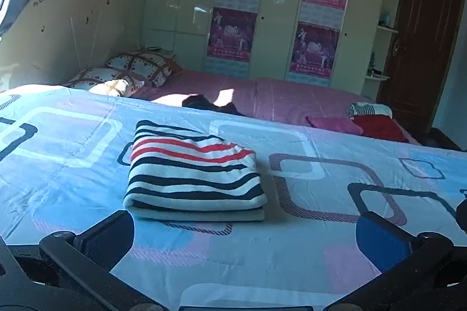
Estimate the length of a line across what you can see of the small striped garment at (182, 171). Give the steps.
True size ≈ 22.5 cm
Edge pixels: (129, 169), (260, 176)
Apparent size = sqrt((260 - 129)^2 + (176 - 169)^2) = 131 px
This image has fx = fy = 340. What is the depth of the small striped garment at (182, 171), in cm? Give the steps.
Depth = focal length * true size / apparent size = 340 * 22.5 / 131 = 58.4 cm
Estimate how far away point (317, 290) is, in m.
0.42
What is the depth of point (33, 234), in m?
0.41
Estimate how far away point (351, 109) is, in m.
2.04
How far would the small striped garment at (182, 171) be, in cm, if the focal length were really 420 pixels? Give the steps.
Depth = focal length * true size / apparent size = 420 * 22.5 / 131 = 72.1 cm
